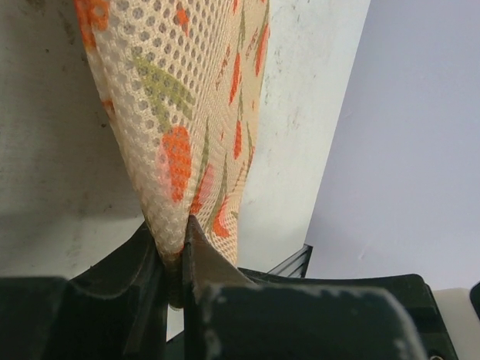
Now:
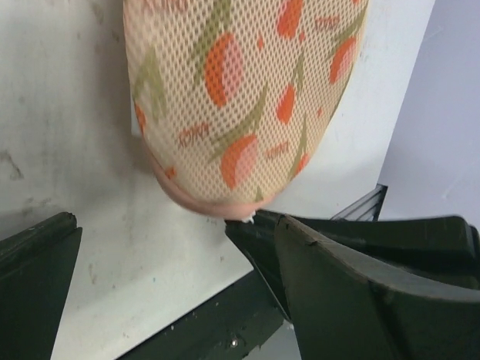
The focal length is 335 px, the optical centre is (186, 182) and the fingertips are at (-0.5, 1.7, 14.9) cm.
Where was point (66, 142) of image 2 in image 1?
[17, 159]
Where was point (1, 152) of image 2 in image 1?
out of view
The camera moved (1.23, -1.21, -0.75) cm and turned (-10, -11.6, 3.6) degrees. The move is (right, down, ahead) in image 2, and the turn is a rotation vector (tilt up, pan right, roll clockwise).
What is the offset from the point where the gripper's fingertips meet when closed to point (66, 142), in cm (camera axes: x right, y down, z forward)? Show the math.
Same point in image 1: (17, 159)
Lens distortion: small
With the camera's turn undone = (17, 159) rotated by (10, 11.6, -3.6) degrees = (90, 111)
Disparity in y = 111 - 142 = -31 px
Pixels from centre = 111 - 182 = -71 px
Depth = (focal length * move down - pixels from centre * move ahead) / disparity = (335 * (-1.21) - (-71) * (-0.75)) / (-31) = (-405.35 - 53.25) / (-31) = -458.6 / (-31) = 14.8 cm
Right of the camera = (x - centre x) * depth / focal length = (66 - 186) * 14.8 / 335 = -5.3 cm
Down from the camera = (y - centre y) * depth / focal length = (142 - 182) * 14.8 / 335 = -1.8 cm
From the fingertips = (right, down, depth) - fingertips = (-5.3, -1.8, 14.8) - (-0.5, 1.7, 14.9) = (-4.8, -3.5, -0.1) cm
Between the fingers? no
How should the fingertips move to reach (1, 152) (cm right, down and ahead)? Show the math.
Same point in image 1: out of view, so can't triangulate
Depth: about 13.0 cm
Right of the camera = (x - centre x) * depth / focal length = (1 - 186) * 13.0 / 335 = -7.2 cm
Down from the camera = (y - centre y) * depth / focal length = (152 - 182) * 13.0 / 335 = -1.2 cm
From the fingertips = (right, down, depth) - fingertips = (-7.2, -1.2, 13.0) - (-0.5, 1.7, 14.9) = (-6.7, -2.9, -1.9) cm
Between the fingers? no
